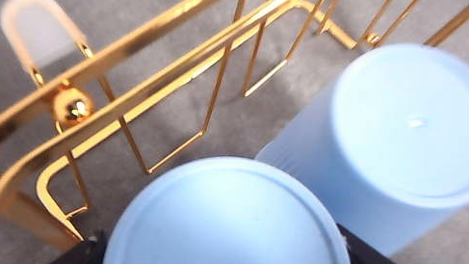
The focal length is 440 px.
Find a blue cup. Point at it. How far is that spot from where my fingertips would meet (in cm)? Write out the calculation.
Where the fingertips would meet: pixel (222, 241), depth ≈ 12.3 cm
Blue cup: pixel (401, 143), depth ≈ 13.6 cm
Forward = object depth − fingertip depth = 13.6 − 12.3 = 1.3 cm
Right of the fingertips ≈ 5.5 cm
Down from the fingertips ≈ -2.7 cm
Distance = √(forward² + right² + down²) = √(1.3² + 5.5² + (-2.7)²) = 6.3 cm
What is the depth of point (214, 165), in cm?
10.7
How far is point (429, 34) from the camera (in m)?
0.34
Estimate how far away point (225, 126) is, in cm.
29.3
